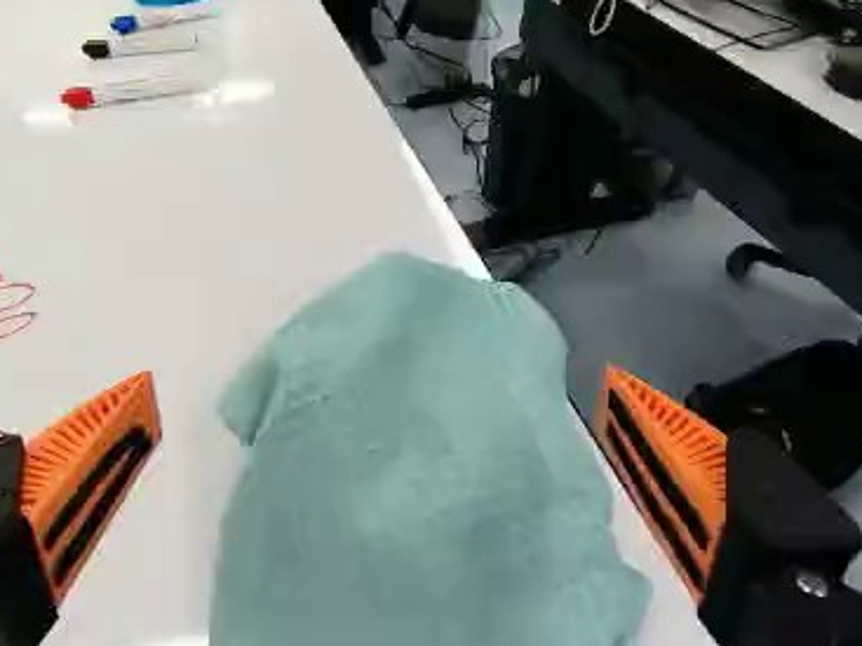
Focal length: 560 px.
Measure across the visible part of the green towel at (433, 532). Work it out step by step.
True size: about 14.3 cm
Edge pixels: (225, 522), (612, 542)
Size in the image = sqrt((612 - 225)^2 + (542 - 522)^2) = 388 px
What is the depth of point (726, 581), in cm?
11.6
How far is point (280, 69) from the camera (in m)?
0.585
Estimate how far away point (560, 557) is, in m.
0.194
